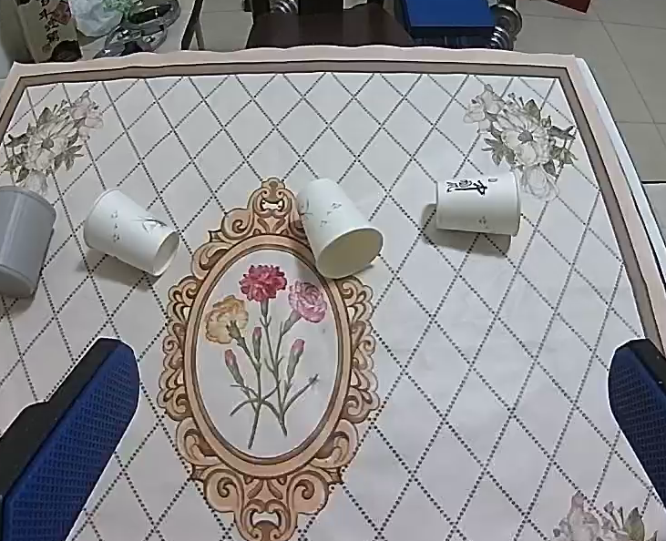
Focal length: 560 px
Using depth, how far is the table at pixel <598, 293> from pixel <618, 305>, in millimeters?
28 millimeters.

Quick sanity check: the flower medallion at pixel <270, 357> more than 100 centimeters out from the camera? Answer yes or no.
No.

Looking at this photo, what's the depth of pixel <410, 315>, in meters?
0.576 meters.

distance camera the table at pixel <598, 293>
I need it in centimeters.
58.1 centimeters.

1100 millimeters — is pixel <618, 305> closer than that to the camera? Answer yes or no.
Yes.

